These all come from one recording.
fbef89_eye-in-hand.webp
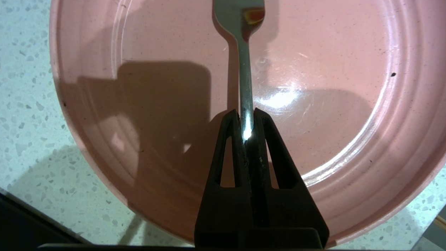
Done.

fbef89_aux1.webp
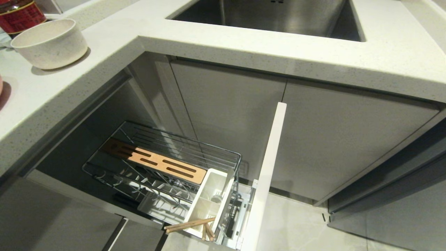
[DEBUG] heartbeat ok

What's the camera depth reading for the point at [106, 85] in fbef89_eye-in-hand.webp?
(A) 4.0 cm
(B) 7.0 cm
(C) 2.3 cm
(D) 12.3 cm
D
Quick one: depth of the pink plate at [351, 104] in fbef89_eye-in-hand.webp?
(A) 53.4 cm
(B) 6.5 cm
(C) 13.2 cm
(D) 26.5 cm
C
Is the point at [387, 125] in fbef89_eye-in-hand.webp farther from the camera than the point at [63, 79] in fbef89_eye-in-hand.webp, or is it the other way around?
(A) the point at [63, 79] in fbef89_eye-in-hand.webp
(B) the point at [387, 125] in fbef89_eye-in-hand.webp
B
